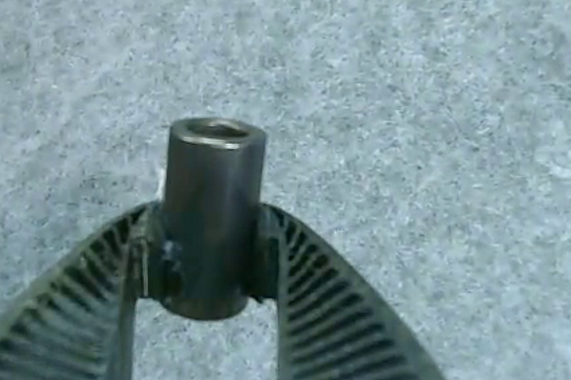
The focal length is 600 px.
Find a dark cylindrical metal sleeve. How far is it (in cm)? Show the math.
Pixel: (215, 164)
Opposite edges: (196, 319), (221, 119)
Size in the image = √((221 - 196)² + (319 - 119)²) = 202 px
Physical size ≈ 4.0 cm
Distance = focal length × physical size / size in the image = 600 × 4.0 / 202 = 11.9 cm
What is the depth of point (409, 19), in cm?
21.8
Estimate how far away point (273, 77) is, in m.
0.218
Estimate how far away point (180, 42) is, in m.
0.228
